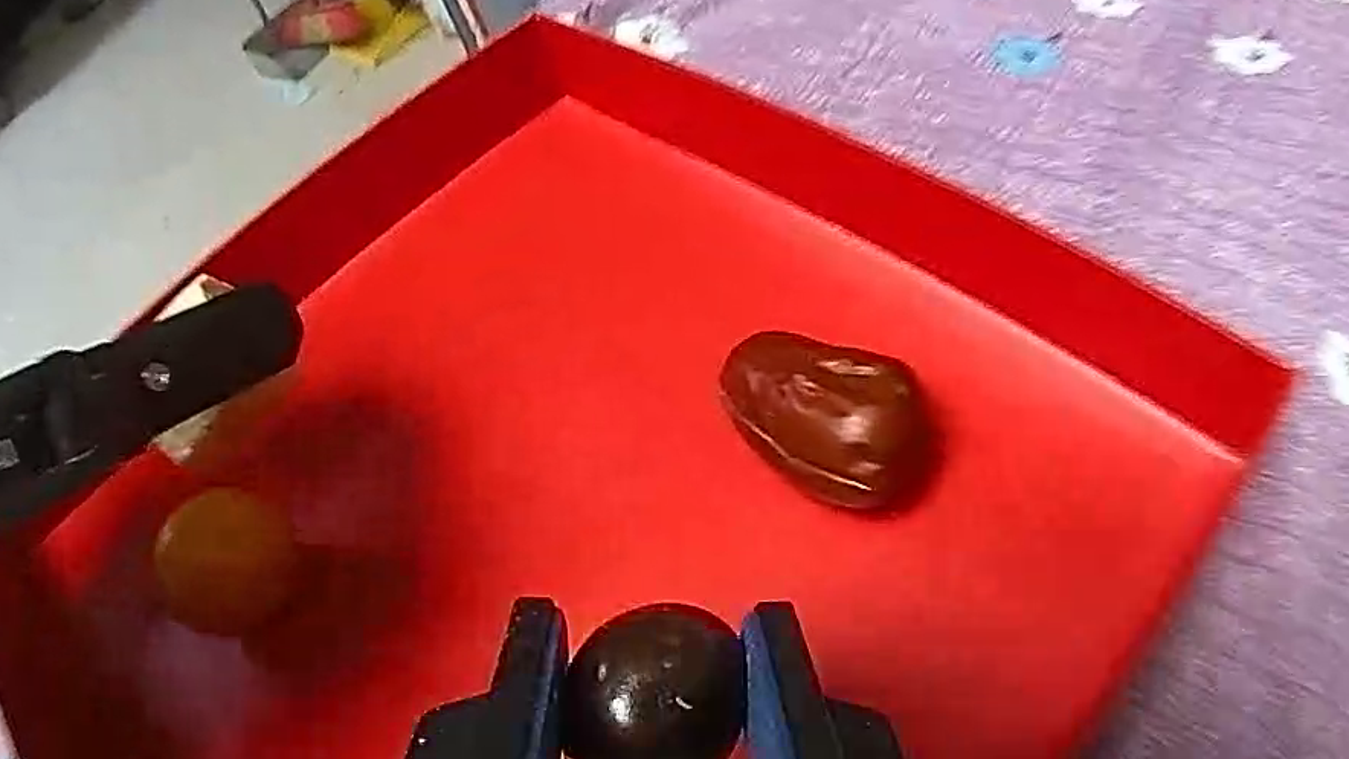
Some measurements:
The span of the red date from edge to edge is 3 cm.
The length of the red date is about 5 cm.
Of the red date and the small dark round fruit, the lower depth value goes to the small dark round fruit.
